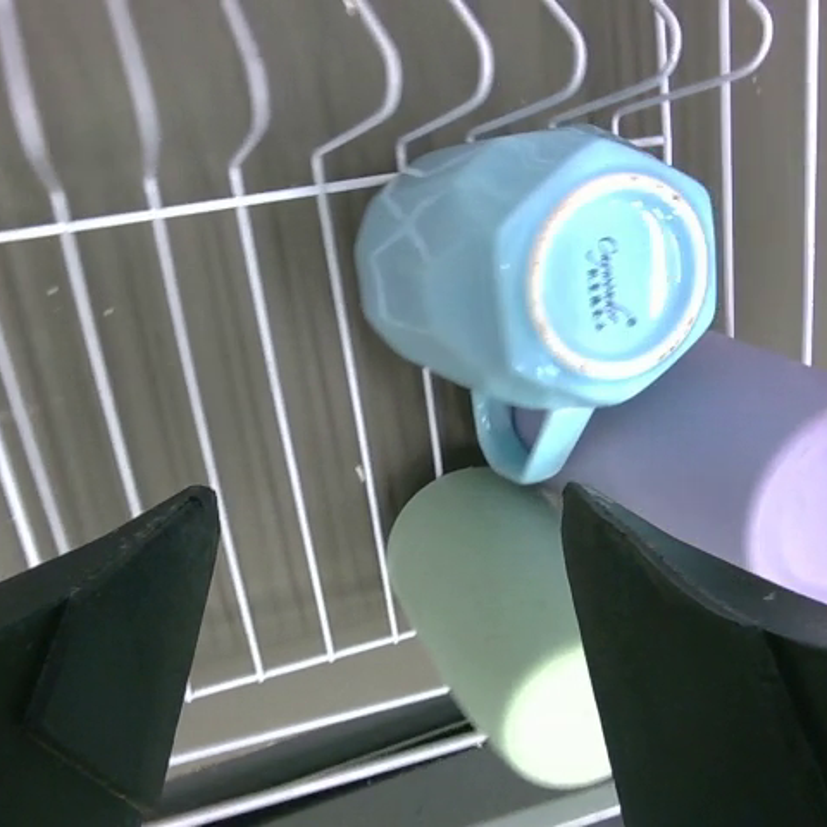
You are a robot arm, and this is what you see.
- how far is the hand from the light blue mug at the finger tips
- About 62 mm
